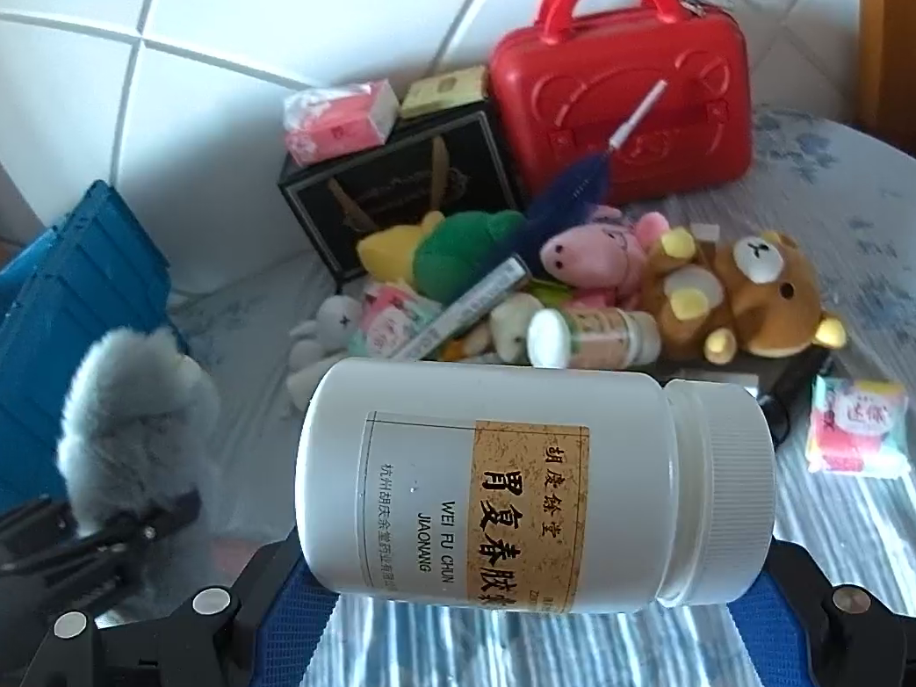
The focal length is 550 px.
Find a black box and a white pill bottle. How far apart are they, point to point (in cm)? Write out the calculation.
Black box: pixel (349, 197), depth ≈ 62.3 cm
White pill bottle: pixel (491, 487), depth ≈ 7.8 cm
Offset in the image plane ≈ 29.7 cm
Depth offset = 62.3 - 7.8 = 54.5 cm
Straight-line distance = sqrt(offset in the image plane^2 + depth offset^2) = sqrt(29.7^2 + 54.5^2) = 62.1 cm
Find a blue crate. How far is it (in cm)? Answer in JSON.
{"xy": [71, 272], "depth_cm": 43.1}
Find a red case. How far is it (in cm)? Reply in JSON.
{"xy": [565, 78], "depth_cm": 53.5}
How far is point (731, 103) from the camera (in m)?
0.56
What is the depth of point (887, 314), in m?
0.48
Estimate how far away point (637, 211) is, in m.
0.67
